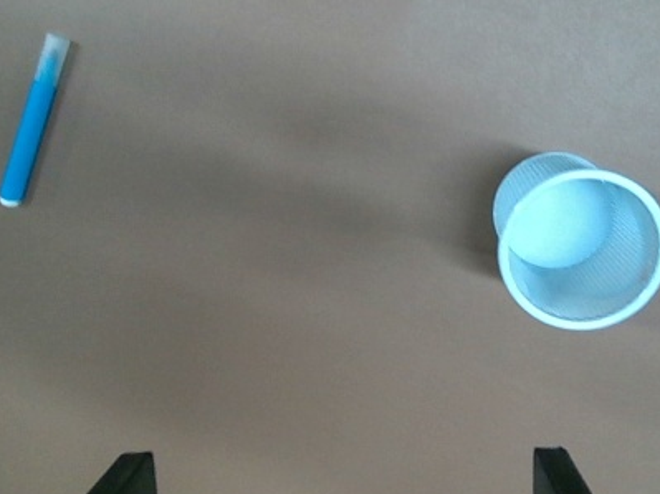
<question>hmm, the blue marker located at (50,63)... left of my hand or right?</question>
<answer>left</answer>
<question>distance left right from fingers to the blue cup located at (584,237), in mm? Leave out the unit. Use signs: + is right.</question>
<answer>146</answer>
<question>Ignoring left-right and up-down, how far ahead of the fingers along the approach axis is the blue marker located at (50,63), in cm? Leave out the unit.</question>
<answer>30.1</answer>
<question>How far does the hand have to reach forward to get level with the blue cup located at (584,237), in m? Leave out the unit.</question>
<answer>0.271</answer>
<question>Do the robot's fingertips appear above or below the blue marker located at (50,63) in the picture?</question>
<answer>below</answer>
